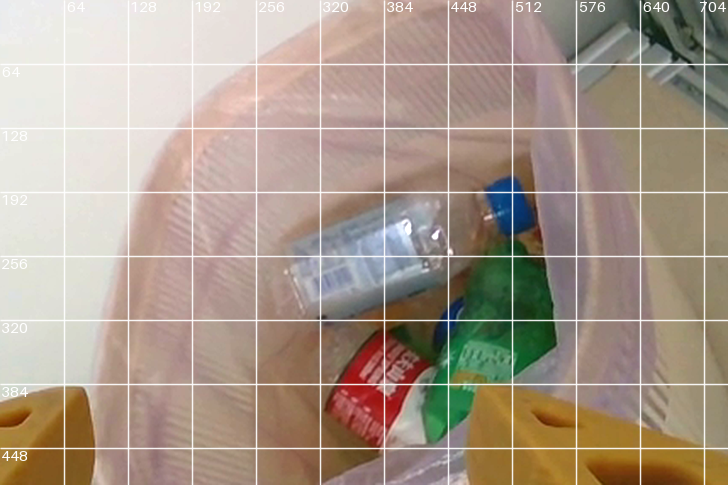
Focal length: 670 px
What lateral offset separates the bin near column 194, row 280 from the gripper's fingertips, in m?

Left 0.051 metres.

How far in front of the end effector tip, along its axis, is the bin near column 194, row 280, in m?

0.250 metres.

